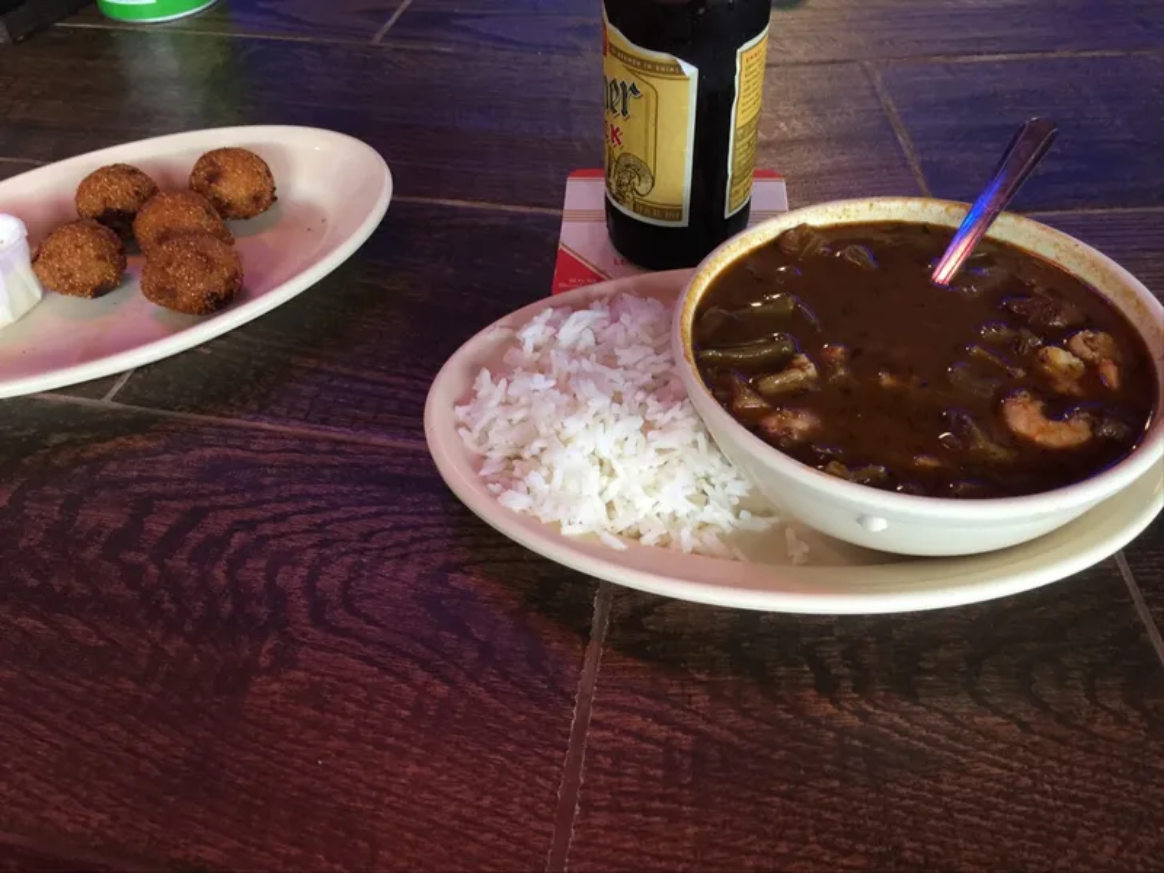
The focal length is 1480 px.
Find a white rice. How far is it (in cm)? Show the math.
Location: (606, 435)
Edges: (507, 357), (800, 560)
Span in the image = sqrt((800 - 507)^2 + (560 - 357)^2) = 356 px
True span ≈ 11.6 cm
Depth = focal length * true span / span in the image = 1480 * 11.6 / 356 = 48.2 cm
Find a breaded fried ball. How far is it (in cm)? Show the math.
Location: (192, 274)
Edges: (141, 278), (242, 271)
Span in the image = sqrt((242 - 141)^2 + (278 - 271)^2) = 101 px
True span ≈ 3.9 cm
Depth = focal length * true span / span in the image = 1480 * 3.9 / 101 = 57.1 cm
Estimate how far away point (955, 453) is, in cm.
44.0
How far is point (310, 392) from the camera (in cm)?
54.3
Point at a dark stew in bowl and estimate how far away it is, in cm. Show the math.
Location: (924, 363)
Edges: (697, 319), (1151, 406)
Span in the image = sqrt((1151 - 697)^2 + (406 - 319)^2) = 462 px
True span ≈ 14.5 cm
Depth = focal length * true span / span in the image = 1480 * 14.5 / 462 = 46.5 cm
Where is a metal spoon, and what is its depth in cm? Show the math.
Location: (997, 194)
Edges: (936, 284), (1048, 120)
Span in the image = sqrt((1048 - 936)^2 + (284 - 120)^2) = 199 px
True span ≈ 6.8 cm
Depth = focal length * true span / span in the image = 1480 * 6.8 / 199 = 50.6 cm
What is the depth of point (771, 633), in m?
0.455
